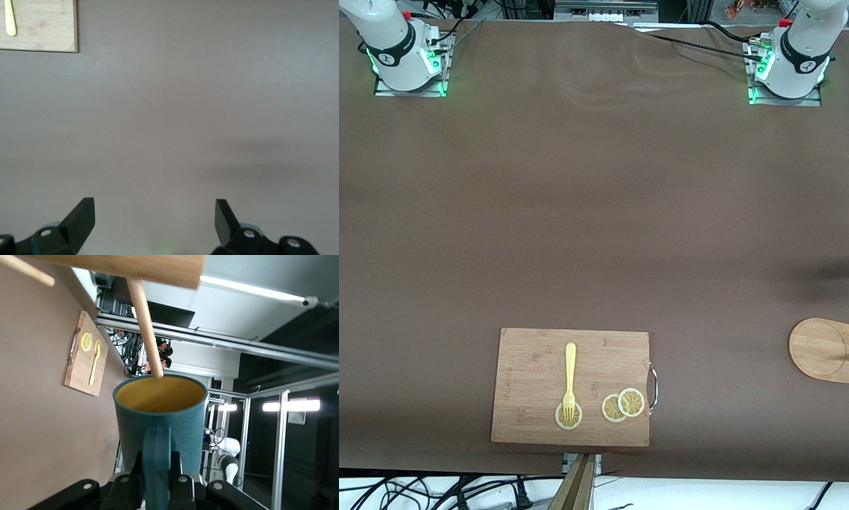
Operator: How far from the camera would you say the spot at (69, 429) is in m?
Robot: roughly 0.679 m
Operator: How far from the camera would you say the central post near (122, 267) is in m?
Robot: roughly 0.124 m
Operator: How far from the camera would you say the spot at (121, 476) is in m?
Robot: roughly 0.119 m
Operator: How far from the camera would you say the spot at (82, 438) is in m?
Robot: roughly 0.832 m
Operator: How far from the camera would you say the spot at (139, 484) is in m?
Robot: roughly 0.126 m
